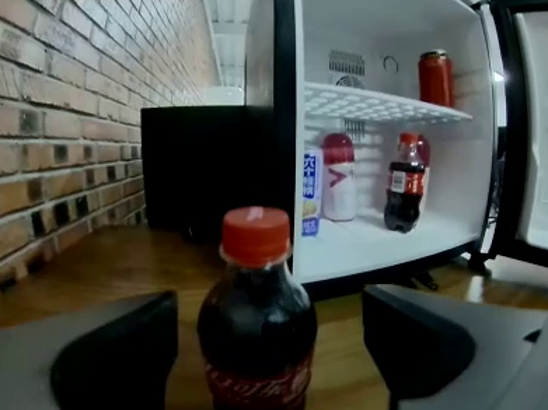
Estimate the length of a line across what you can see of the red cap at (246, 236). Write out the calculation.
Actual size ≈ 2.6 cm
Edges: (223, 236), (289, 236)
Size in the image = 289 - 223 = 66 px
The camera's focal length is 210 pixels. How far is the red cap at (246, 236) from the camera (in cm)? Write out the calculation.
Depth = focal length * actual size / size in the image = 210 * 2.6 / 66 = 8.3 cm
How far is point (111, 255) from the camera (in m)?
0.331
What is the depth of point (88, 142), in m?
0.418
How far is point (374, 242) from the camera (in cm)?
28.3
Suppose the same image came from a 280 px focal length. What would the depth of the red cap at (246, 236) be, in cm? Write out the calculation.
Depth = focal length * actual size / size in the image = 280 * 2.6 / 66 = 11.0 cm
